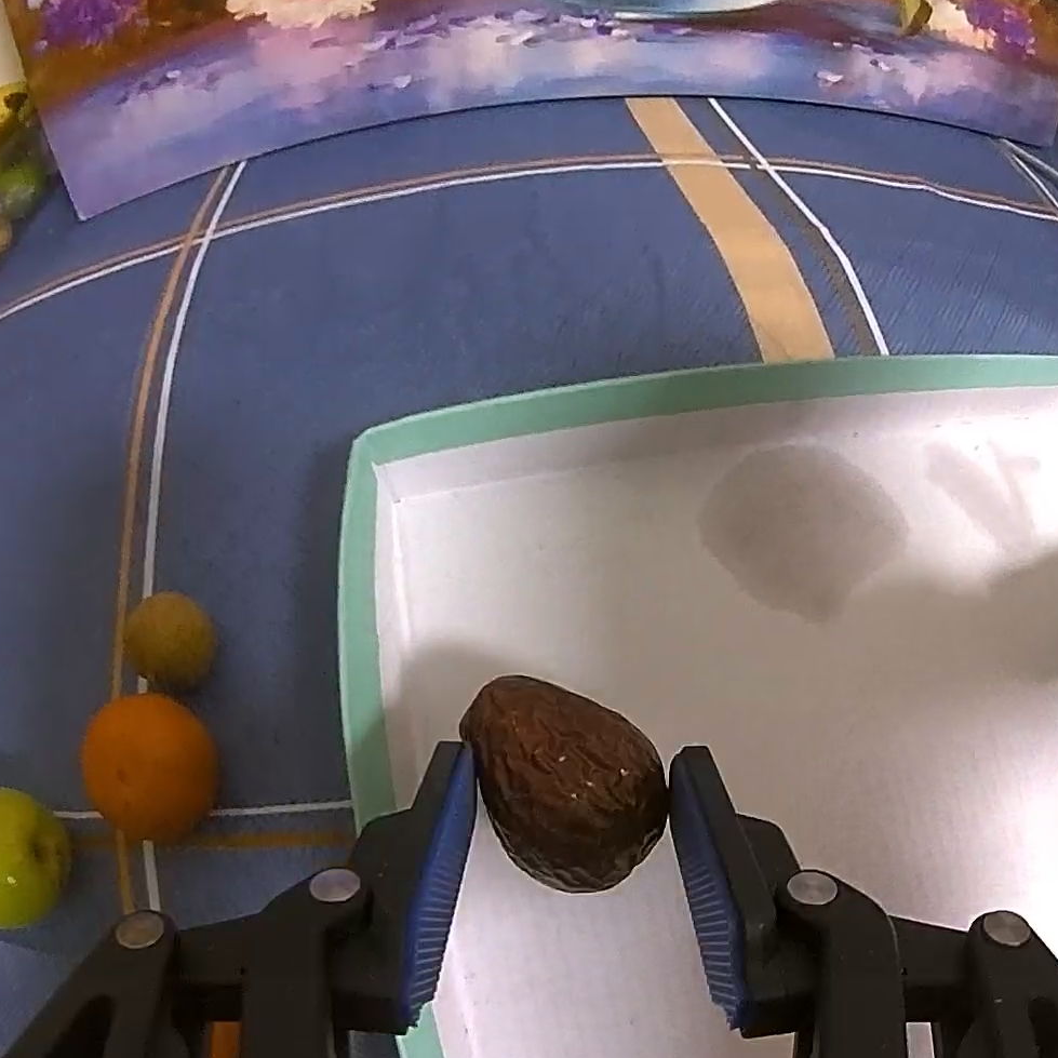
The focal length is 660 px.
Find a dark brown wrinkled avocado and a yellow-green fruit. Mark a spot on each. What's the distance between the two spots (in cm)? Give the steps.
Dark brown wrinkled avocado: pixel (565, 799), depth ~ 10.4 cm
Yellow-green fruit: pixel (171, 639), depth ~ 14.2 cm
Gap in the image plane ~ 9.9 cm
Depth gap = 14.2 - 10.4 = 3.8 cm
Straight-line distance = sqrt(gap in the image plane**2 + depth gap**2) = sqrt(9.9**2 + 3.8**2) = 10.6 cm
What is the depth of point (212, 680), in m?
0.16
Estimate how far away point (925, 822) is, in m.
0.14
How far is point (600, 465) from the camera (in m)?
0.18
